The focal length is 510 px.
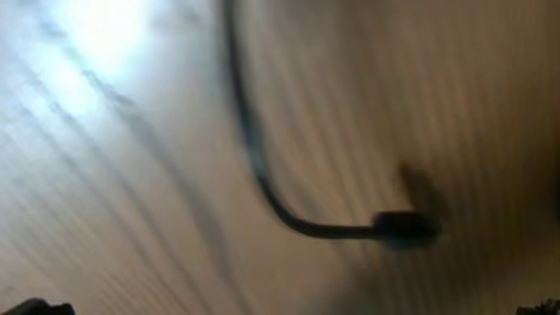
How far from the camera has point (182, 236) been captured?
230 mm

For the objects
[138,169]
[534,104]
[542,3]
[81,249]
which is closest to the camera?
[542,3]

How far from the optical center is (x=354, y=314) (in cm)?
26.0

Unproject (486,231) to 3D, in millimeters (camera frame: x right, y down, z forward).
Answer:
(92, 33, 222)

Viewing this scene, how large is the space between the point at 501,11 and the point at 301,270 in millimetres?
143

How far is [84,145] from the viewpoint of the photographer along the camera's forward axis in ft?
0.658

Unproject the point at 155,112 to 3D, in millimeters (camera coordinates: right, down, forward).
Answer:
(-46, -17, 190)

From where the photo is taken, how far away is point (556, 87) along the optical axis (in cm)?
17.7

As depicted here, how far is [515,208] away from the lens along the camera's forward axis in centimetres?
21.3

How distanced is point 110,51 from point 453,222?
0.155 m

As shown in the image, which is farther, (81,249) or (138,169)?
(81,249)

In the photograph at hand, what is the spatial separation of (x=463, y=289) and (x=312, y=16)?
15.9 cm

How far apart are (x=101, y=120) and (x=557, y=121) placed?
0.172 m

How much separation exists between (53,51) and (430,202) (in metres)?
0.157

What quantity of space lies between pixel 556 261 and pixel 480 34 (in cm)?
12.7

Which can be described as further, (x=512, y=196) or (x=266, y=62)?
(x=512, y=196)

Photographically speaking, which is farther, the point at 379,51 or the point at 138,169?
the point at 138,169

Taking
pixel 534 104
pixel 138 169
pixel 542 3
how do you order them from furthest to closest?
pixel 138 169, pixel 534 104, pixel 542 3

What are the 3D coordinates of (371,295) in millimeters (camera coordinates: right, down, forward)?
(46, 69, 251)

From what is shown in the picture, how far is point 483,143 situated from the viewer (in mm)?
193

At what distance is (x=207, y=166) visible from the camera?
205 millimetres

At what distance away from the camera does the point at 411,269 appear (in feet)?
0.780

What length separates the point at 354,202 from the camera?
21.4cm
